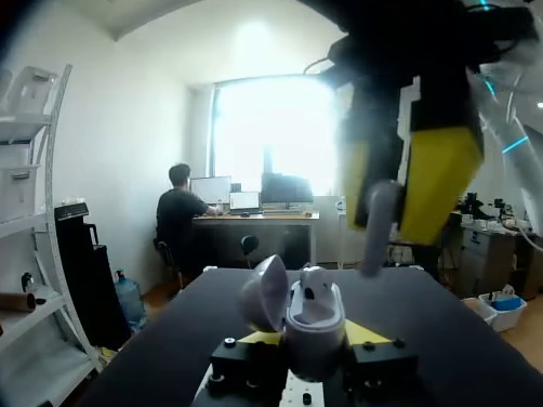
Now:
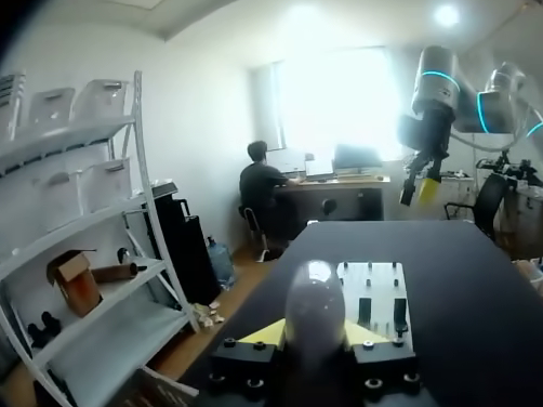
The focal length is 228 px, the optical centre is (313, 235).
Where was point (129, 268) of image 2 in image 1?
[26, 300]
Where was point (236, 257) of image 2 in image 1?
[148, 296]
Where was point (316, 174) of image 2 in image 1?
[240, 208]
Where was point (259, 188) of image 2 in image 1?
[176, 219]
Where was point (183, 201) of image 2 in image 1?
[92, 227]
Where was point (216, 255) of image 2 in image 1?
[126, 293]
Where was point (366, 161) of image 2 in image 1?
[295, 196]
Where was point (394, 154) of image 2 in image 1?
[325, 188]
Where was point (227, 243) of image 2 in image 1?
[139, 279]
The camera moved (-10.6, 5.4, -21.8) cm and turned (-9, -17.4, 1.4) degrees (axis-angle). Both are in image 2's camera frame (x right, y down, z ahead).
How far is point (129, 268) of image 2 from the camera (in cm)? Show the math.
Match in image 1: (26, 300)
Lens distortion: too large to triangulate
Depth ≈ 92.1 cm
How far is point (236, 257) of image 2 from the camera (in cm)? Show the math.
Match in image 1: (148, 296)
Lens distortion: too large to triangulate
Depth ≈ 249.5 cm
